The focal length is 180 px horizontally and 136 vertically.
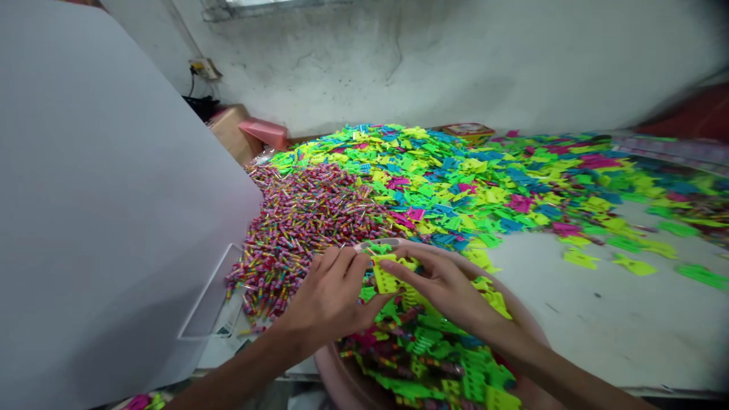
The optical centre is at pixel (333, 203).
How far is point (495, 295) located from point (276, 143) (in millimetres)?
1062

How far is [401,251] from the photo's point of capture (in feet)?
0.76

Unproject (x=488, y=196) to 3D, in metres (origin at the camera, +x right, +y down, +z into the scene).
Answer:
(0.507, -0.029, 0.589)

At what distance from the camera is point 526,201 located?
56.1 cm

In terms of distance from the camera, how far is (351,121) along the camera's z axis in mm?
998

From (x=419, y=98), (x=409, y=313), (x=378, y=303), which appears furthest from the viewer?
(x=419, y=98)

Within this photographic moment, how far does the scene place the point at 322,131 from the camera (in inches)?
41.05

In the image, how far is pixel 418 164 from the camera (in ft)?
2.19

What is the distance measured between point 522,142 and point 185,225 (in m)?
1.60

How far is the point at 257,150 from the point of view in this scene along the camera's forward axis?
39.15 inches

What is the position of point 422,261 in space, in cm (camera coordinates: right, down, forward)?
(10.6, 9.3, 21.4)

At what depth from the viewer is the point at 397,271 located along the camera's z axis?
8.11 inches

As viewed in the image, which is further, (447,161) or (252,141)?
(252,141)

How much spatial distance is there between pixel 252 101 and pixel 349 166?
75.2cm

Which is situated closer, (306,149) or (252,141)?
(306,149)

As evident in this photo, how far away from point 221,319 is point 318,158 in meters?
0.68

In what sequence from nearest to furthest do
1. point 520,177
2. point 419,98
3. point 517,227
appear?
point 517,227 → point 520,177 → point 419,98

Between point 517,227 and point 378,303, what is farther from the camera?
point 517,227

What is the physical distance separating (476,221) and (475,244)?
104 mm

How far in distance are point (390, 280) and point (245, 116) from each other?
113.5cm

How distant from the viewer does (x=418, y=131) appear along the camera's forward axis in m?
0.70

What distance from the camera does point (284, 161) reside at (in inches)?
31.52

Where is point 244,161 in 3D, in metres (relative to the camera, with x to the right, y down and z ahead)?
(-0.421, -0.259, 0.840)
